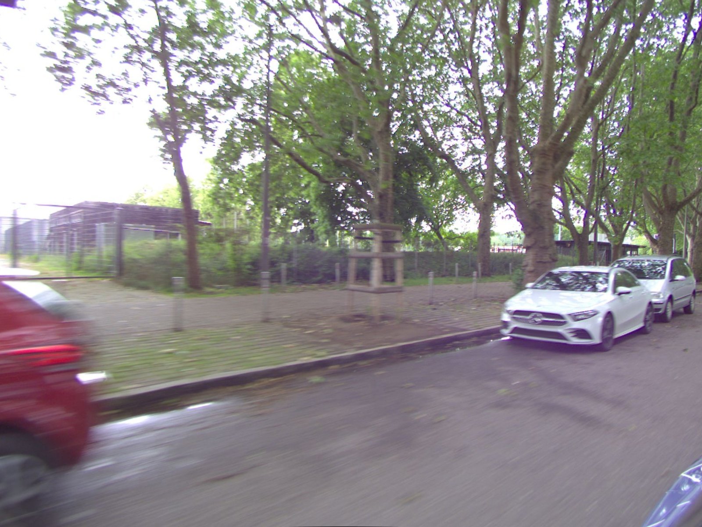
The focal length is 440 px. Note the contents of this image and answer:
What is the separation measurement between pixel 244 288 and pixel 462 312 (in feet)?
23.6

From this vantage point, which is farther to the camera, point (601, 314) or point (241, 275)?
point (241, 275)

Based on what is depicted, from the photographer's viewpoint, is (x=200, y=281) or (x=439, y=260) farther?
(x=439, y=260)

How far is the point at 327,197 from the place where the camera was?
26.9 meters

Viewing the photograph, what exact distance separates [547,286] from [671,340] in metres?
2.45

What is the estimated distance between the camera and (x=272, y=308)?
10657 millimetres

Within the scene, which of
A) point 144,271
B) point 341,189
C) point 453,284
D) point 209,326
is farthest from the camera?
point 341,189

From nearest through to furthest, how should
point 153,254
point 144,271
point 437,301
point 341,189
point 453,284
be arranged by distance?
1. point 437,301
2. point 144,271
3. point 153,254
4. point 453,284
5. point 341,189

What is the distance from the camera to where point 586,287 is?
940cm

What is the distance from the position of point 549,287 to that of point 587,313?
1453 millimetres

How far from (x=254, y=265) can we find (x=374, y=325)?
10.7m

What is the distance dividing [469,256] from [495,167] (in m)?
6.56

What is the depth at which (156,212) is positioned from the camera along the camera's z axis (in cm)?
3451

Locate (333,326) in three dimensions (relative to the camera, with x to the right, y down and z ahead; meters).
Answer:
(-0.35, 1.15, 8.32)

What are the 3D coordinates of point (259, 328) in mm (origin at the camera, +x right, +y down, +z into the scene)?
(-1718, 1162, 8119)

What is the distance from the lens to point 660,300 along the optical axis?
36.5 feet

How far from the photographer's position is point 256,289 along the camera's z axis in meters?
14.2

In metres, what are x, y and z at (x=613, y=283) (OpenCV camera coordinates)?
(4.88, 0.36, 8.18)

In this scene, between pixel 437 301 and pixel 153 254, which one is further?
pixel 153 254

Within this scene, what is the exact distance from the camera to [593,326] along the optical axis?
7.30 metres

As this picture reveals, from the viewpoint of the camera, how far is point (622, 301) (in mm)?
8070

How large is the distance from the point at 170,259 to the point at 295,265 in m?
4.64

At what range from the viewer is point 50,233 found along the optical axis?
75.9ft
